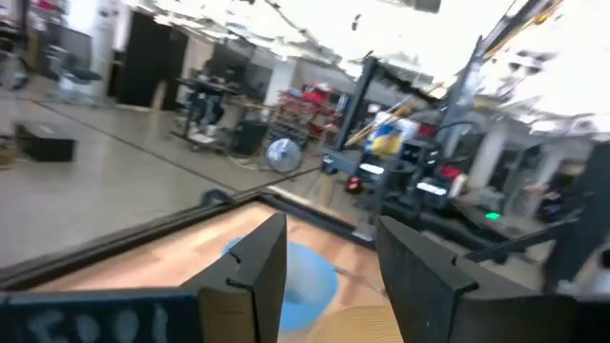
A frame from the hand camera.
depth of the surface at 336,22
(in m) 4.081 m
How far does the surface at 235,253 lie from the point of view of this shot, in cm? 7.4 cm
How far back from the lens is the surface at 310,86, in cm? 474.6 cm
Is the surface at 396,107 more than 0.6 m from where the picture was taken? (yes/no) yes
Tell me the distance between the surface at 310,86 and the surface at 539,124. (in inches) 119.1 in
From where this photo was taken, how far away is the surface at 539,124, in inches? 141.0 in
